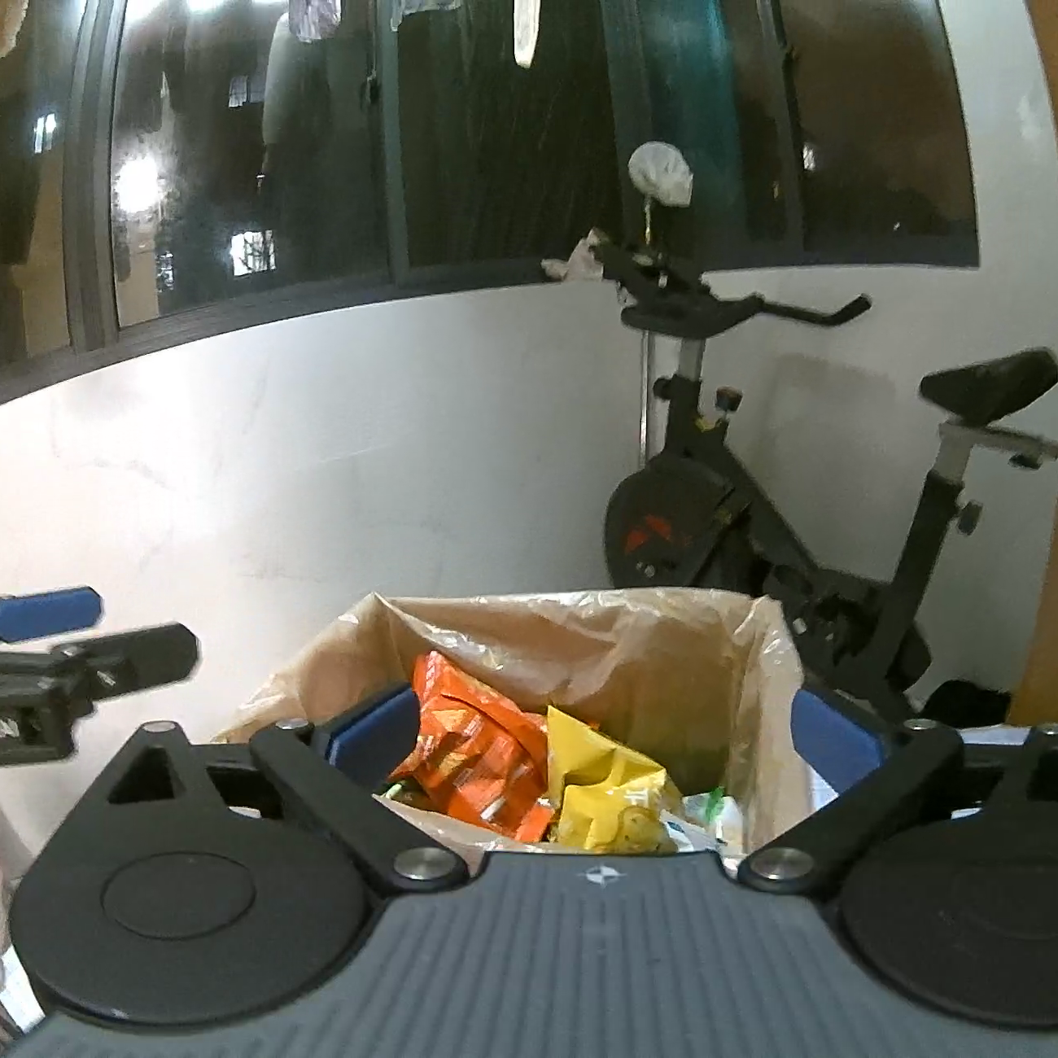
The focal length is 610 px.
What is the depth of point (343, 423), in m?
1.191
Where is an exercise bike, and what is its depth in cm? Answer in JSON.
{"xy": [690, 519], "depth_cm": 132.3}
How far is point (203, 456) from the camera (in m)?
1.006
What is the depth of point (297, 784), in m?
0.068
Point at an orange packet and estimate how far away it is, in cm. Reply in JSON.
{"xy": [478, 762], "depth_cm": 33.8}
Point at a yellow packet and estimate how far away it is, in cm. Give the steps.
Pixel: (614, 791)
Endpoints: (548, 780), (668, 778)
Span in the image = √((668 − 548)² + (780 − 778)²) = 120 px
Actual span ≈ 6.9 cm
Depth = focal length × actual span ÷ span in the image = 610 × 6.9 ÷ 120 = 35.1 cm
